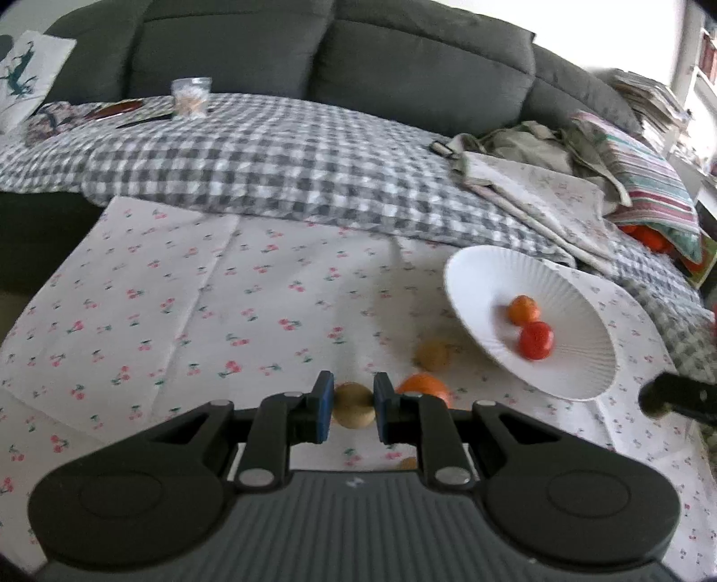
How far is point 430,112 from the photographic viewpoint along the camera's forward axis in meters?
0.740

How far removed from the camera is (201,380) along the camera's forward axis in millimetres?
221

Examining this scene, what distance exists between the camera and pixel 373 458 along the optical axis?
20.4 cm

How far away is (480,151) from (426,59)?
12.32 inches

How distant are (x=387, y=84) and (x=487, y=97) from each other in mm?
269

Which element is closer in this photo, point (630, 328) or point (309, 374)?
point (309, 374)

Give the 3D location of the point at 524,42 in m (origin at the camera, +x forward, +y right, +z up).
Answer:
(0.675, 0.512, 0.774)

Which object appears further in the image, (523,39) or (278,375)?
(523,39)

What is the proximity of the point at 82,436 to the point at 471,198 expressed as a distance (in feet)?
1.685

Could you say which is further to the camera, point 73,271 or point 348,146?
point 348,146

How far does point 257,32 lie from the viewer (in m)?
0.651

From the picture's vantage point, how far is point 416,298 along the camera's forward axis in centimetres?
32.9

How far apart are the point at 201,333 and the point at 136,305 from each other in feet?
0.240

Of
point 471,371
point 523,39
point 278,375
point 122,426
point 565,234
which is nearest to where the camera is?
point 122,426

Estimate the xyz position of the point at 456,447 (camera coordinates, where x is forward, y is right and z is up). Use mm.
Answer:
(70, 24, -34)

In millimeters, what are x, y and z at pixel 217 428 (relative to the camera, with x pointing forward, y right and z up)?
(76, -35, -33)

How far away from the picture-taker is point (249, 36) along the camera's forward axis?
2.141 feet

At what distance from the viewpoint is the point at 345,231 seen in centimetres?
39.3

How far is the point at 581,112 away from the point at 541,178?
0.361 m

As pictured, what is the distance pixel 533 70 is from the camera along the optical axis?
706mm

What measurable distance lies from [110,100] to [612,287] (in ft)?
4.338

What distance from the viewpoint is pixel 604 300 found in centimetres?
39.7

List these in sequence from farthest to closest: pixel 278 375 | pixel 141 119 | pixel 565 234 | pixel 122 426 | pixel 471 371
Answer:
pixel 141 119 → pixel 565 234 → pixel 471 371 → pixel 278 375 → pixel 122 426
